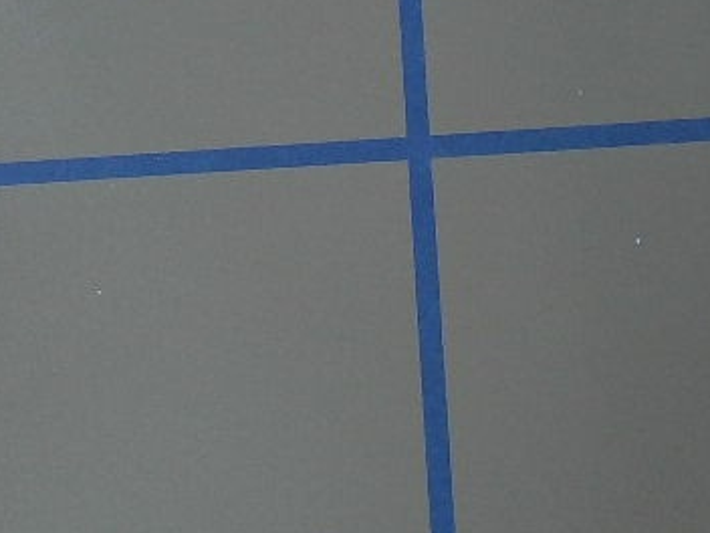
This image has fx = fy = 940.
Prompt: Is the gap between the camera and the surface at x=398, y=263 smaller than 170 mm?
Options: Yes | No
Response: No

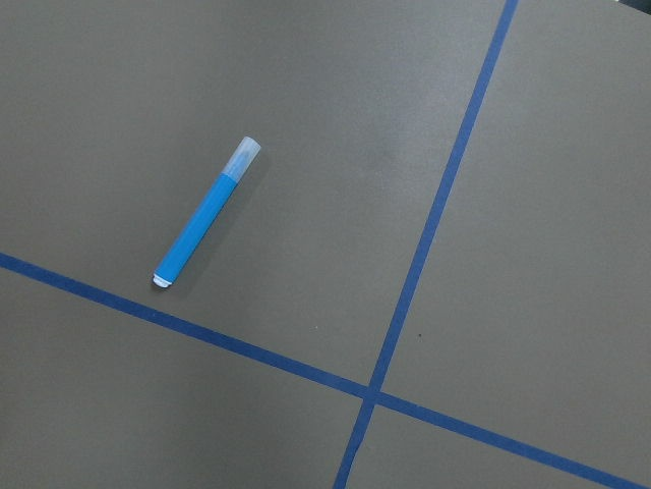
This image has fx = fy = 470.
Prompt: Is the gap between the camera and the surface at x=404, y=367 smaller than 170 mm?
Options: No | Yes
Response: No

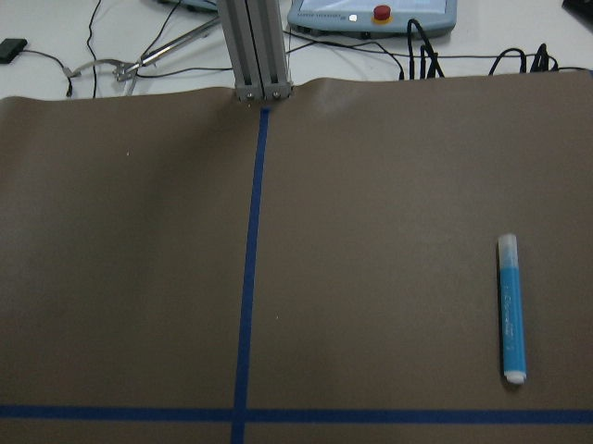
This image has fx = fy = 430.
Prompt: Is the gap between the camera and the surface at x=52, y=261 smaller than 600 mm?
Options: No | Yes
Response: Yes

